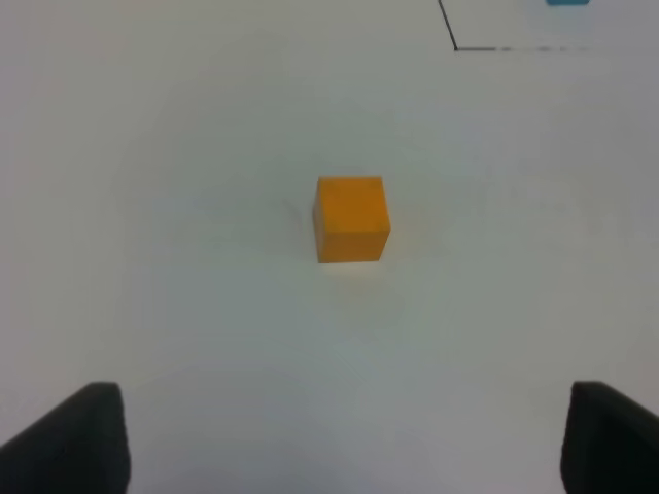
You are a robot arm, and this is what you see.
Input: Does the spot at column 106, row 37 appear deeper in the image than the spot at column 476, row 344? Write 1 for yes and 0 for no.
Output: 1
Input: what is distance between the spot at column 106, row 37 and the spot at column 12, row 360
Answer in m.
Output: 0.272 m
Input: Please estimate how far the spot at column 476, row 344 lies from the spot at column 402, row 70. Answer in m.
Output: 0.245 m
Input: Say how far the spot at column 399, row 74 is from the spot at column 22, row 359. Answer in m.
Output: 0.338 m
